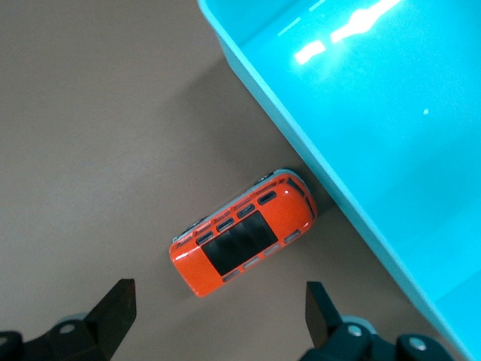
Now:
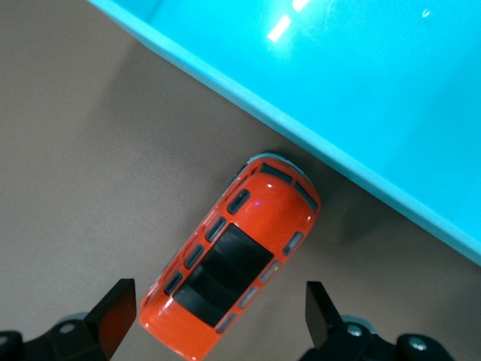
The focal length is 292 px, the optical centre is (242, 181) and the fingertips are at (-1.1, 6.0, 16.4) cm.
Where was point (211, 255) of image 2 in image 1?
[237, 227]
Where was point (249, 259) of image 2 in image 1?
[262, 237]
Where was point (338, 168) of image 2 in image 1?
[335, 195]
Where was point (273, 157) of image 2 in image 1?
[294, 175]
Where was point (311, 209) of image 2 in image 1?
[311, 218]
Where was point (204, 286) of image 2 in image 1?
[225, 246]
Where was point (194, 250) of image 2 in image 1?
[226, 220]
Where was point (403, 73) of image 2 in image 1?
[399, 146]
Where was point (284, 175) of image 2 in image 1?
[300, 190]
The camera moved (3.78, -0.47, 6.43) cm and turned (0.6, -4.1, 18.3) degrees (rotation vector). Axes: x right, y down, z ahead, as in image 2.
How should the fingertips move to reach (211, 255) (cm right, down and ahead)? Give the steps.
Same point in image 1: (237, 227)
Lens distortion: small
Without the rotation = (237, 227) rotated by (-0.6, 4.1, -18.3) degrees = (273, 226)
Disparity in x = 273 - 211 = 62 px
Pixels from centre = 273 - 242 = 31 px
Depth = (focal length * move right - pixels from centre * move ahead) / disparity = (292 * 3.78 - 31 * 6.43) / 62 = (1103.76 - 199.33) / 62 = 904.43 / 62 = 14.6 cm
Right of the camera = (x - centre x) * depth / focal length = (211 - 242) * 14.6 / 292 = -1.5 cm
Down from the camera = (y - centre y) * depth / focal length = (255 - 181) * 14.6 / 292 = 3.7 cm
Offset = (right, down, depth) - fingertips = (-1.5, 3.7, 14.6) - (-1.1, 6.0, 16.4) = (-0.4, -2.3, -1.8) cm
Between the fingers? no
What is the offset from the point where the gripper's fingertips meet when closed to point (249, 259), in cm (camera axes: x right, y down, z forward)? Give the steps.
Same point in image 1: (262, 237)
Lens distortion: small
Without the rotation = (262, 237) rotated by (-0.6, 4.1, -18.3) degrees = (300, 228)
Disparity in x = 300 - 249 = 51 px
Pixels from centre = 300 - 242 = 58 px
Depth = (focal length * move right - pixels from centre * move ahead) / disparity = (292 * 3.78 - 58 * 6.43) / 51 = (1103.76 - 372.94) / 51 = 730.82 / 51 = 14.3 cm
Right of the camera = (x - centre x) * depth / focal length = (249 - 242) * 14.3 / 292 = 0.3 cm
Down from the camera = (y - centre y) * depth / focal length = (259 - 181) * 14.3 / 292 = 3.8 cm
Offset = (right, down, depth) - fingertips = (0.3, 3.8, 14.3) - (-1.1, 6.0, 16.4) = (1.4, -2.2, -2.1) cm
Between the fingers? no
